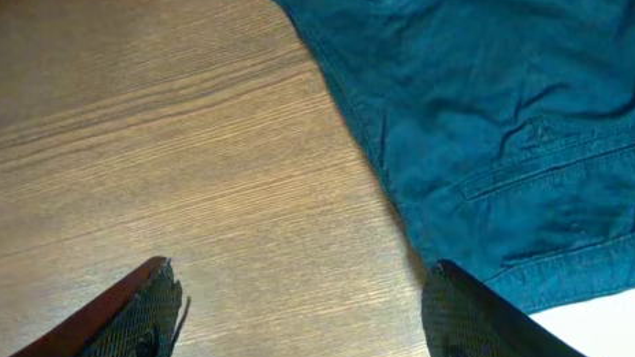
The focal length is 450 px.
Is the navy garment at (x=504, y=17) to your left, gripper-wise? nope
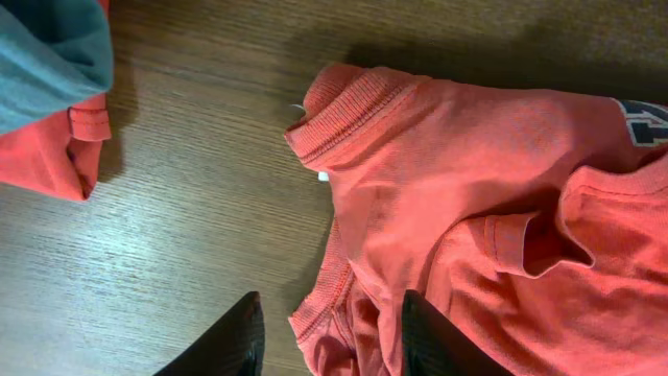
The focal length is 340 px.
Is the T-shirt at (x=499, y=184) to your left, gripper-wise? nope
